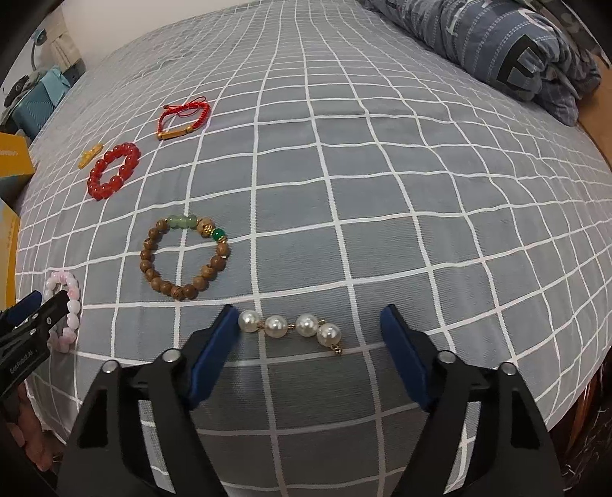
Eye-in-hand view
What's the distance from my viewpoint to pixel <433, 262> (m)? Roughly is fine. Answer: Somewhere near 0.13 m.
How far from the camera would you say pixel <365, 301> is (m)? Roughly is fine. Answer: That's 0.12 m.
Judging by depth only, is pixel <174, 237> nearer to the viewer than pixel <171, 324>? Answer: no
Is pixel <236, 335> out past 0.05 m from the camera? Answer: yes
